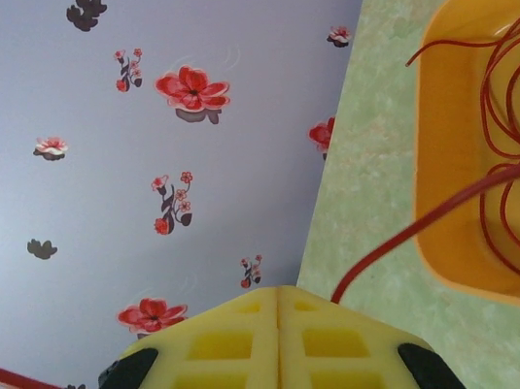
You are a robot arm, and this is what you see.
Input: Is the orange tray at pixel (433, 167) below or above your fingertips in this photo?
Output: above
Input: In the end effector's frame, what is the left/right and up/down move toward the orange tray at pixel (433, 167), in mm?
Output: 140 millimeters to the right, 74 millimeters down
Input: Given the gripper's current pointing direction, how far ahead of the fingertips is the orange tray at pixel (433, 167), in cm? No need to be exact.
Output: 23 centimeters
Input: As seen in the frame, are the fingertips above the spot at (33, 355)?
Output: yes
